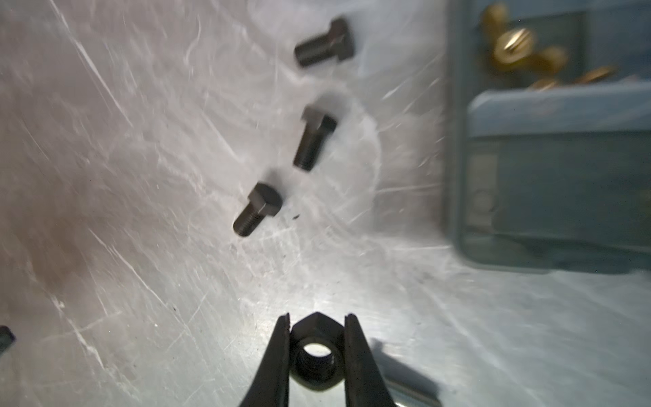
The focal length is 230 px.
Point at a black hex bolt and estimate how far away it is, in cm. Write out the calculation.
Position in the image: (265, 199)
Endpoints: (243, 236), (273, 187)
Size in the image = sqrt((273 - 243)^2 + (236 - 187)^2) = 57 px
Real size ≈ 4.2 cm
Depth = focal length * real size / size in the image = 230 * 4.2 / 57 = 16.9 cm
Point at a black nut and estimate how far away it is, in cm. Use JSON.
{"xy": [317, 372], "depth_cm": 9.4}
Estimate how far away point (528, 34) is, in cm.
12.4
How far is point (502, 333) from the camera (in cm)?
14.0
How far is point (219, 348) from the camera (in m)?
0.20
